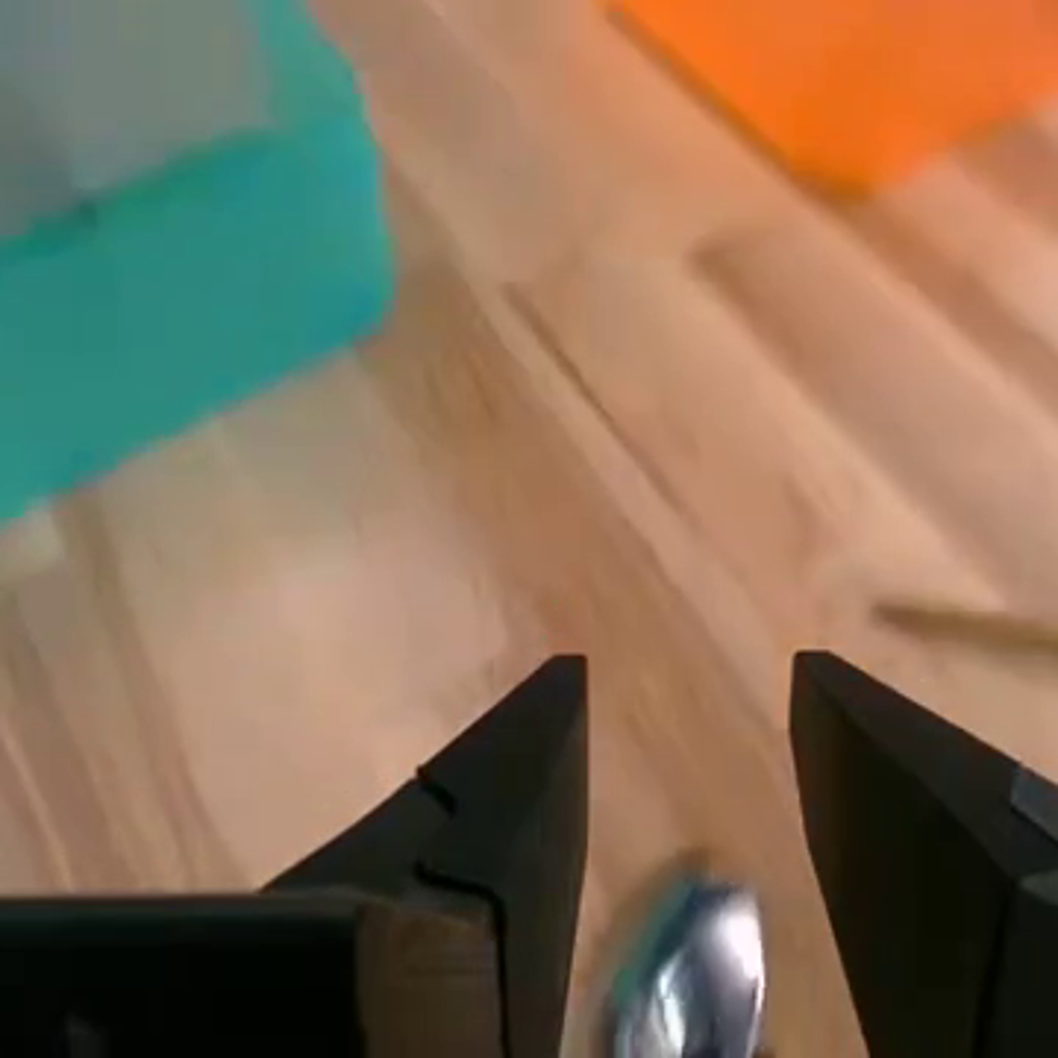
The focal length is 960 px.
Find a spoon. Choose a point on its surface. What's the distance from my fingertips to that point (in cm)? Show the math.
Where the fingertips would meet: pixel (698, 693), depth ≈ 10.9 cm
Spoon: pixel (683, 965), depth ≈ 18.1 cm
Forward = object depth − fingertip depth = 18.1 − 10.9 = 7.2 cm
Right of the fingertips ≈ 0.4 cm
Down from the fingertips ≈ 6.4 cm
Total distance = √(forward² + right² + down²) = √(7.2² + 0.4² + 6.4²) = 9.6 cm
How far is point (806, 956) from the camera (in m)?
0.183
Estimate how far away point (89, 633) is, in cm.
22.9
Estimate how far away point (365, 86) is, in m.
0.319
